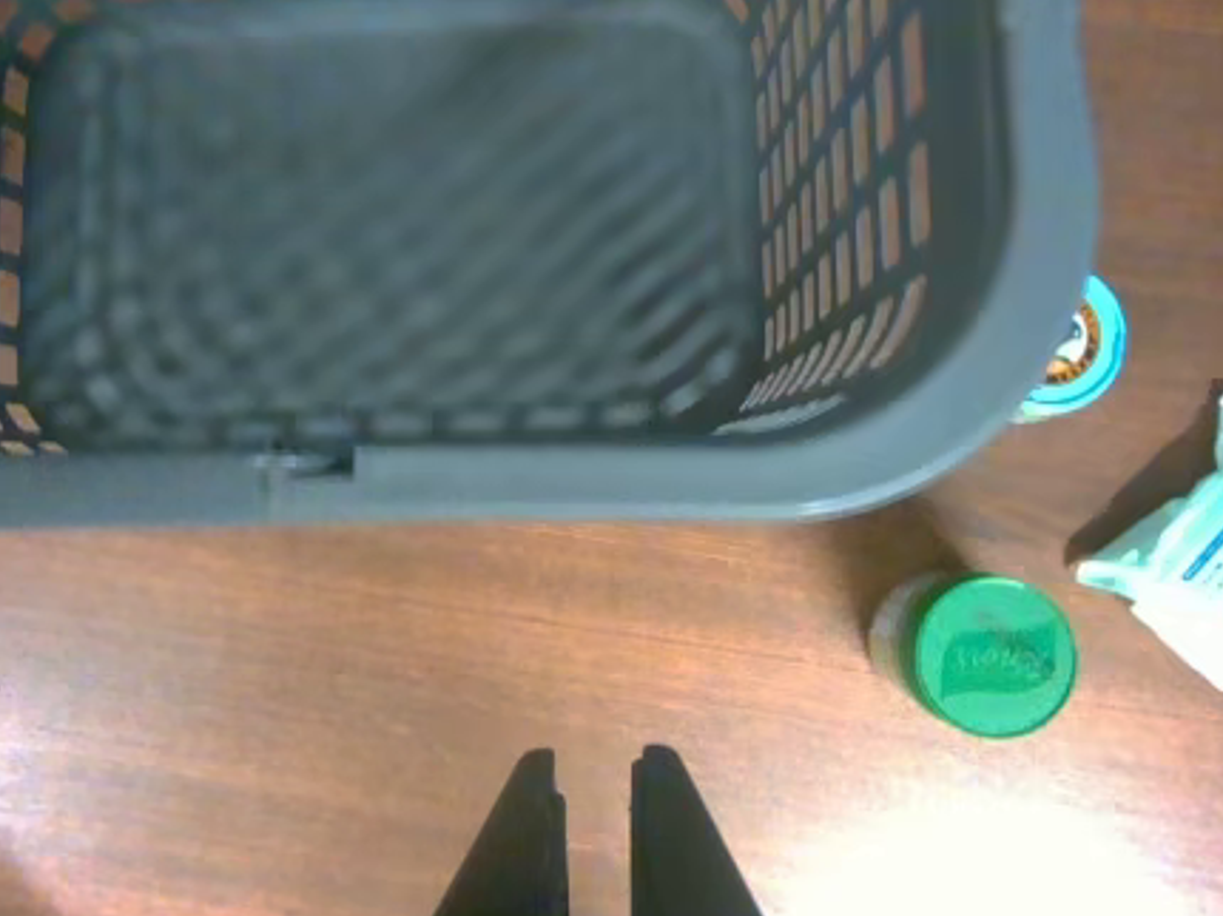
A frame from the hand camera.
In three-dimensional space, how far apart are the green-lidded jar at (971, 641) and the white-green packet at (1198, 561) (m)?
0.137 m.
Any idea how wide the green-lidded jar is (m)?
0.083 m.
